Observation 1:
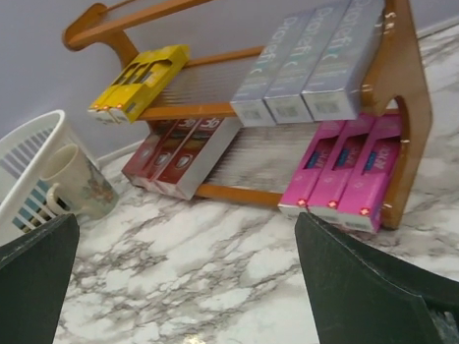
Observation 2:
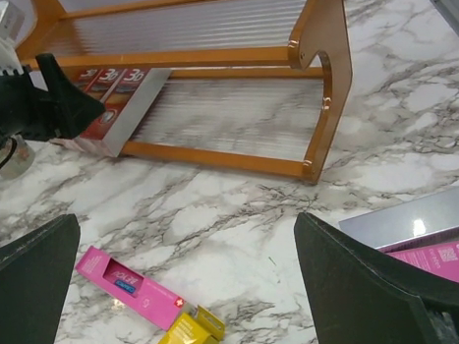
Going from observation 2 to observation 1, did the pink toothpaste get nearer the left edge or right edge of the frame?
right edge
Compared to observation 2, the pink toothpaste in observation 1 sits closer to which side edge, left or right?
right
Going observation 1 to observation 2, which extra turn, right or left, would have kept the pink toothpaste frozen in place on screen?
left
